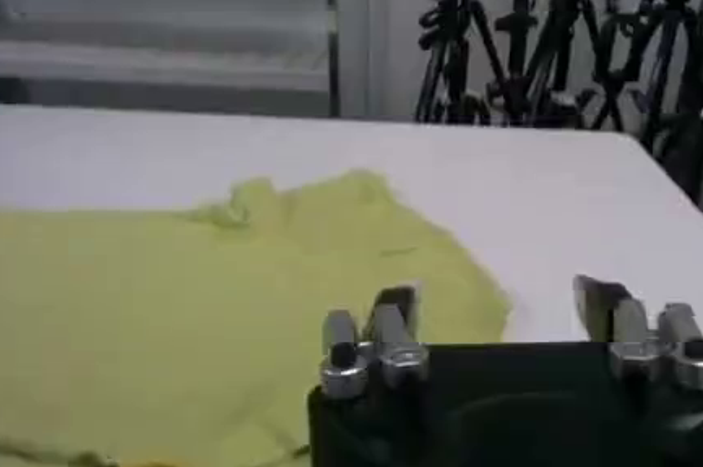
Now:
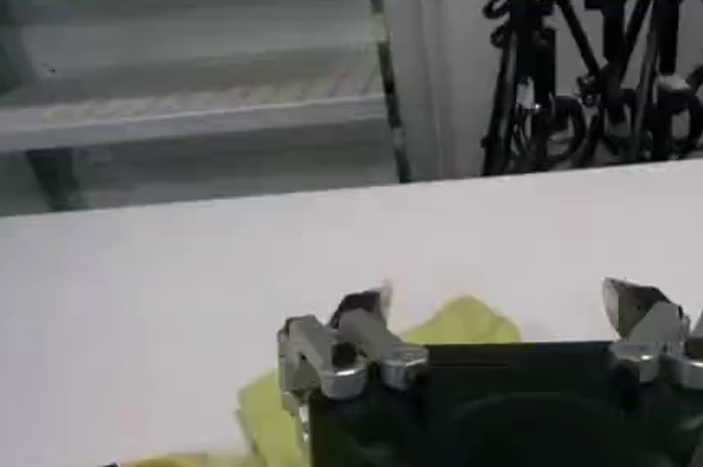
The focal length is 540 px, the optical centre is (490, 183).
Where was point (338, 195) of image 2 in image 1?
[288, 123]
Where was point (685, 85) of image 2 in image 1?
[573, 103]
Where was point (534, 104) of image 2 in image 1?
[448, 99]
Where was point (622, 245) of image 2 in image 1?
[462, 163]
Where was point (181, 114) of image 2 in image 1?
[153, 65]
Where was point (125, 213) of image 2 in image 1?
[134, 116]
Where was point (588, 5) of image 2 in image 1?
[498, 28]
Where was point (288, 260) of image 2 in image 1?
[253, 150]
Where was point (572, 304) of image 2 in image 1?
[422, 183]
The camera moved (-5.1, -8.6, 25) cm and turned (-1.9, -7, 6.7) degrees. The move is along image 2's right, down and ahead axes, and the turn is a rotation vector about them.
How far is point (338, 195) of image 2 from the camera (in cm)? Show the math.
Match in image 1: (288, 123)
Lens distortion: small
With the camera's turn undone = (288, 123) rotated by (1.9, 7, -6.7) degrees = (353, 127)
Shift in y = 127 - 195 = -68 px
Pixels from centre = 127 - 183 = -56 px
Depth = (focal length × move down - pixels from centre × move ahead) / shift = (540 × (-8.6) - (-56) × 25) / (-68) = (-4644 - (-1400)) / (-68) = -3244 / (-68) = 47.7 cm
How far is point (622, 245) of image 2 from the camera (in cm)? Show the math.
Match in image 1: (462, 163)
Lens distortion: small
With the camera's turn undone = (462, 163) rotated by (1.9, 7, -6.7) degrees = (525, 145)
Shift in y = 145 - 245 = -100 px
Pixels from centre = 145 - 183 = -38 px
Depth = (focal length × move down - pixels from centre × move ahead) / shift = (540 × (-8.6) - (-38) × 25) / (-100) = (-4644 - (-950)) / (-100) = -3694 / (-100) = 36.9 cm
